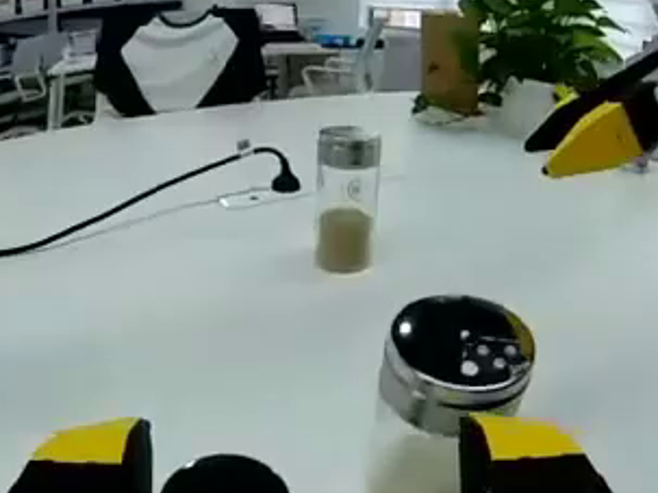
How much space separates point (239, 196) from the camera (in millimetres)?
563

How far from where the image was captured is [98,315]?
1.095ft

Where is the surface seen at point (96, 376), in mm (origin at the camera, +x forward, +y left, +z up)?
(275, 158, -91)

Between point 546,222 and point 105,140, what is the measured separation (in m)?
0.782

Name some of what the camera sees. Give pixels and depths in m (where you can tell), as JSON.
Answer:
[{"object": "potted plant", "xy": [537, 35], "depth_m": 0.797}, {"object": "white table", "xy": [35, 333], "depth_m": 0.304}, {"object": "black cable", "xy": [92, 222]}]

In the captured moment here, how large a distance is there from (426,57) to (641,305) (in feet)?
3.094

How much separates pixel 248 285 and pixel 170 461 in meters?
0.187

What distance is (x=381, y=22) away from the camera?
2.600 m

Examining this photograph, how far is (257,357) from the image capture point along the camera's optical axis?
312 mm

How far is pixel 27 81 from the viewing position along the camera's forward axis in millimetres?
3111

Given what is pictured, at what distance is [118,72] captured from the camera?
1.057 meters

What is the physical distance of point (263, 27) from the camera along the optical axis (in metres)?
3.066

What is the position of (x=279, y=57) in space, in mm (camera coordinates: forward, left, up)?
(3472, 398, 1529)

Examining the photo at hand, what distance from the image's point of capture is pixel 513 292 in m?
0.395

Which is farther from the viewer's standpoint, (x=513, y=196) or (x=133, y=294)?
(x=513, y=196)

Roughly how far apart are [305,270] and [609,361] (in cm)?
27.8

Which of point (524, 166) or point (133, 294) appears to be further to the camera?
point (524, 166)

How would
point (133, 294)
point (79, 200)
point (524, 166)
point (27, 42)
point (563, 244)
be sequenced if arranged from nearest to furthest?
1. point (133, 294)
2. point (563, 244)
3. point (79, 200)
4. point (524, 166)
5. point (27, 42)
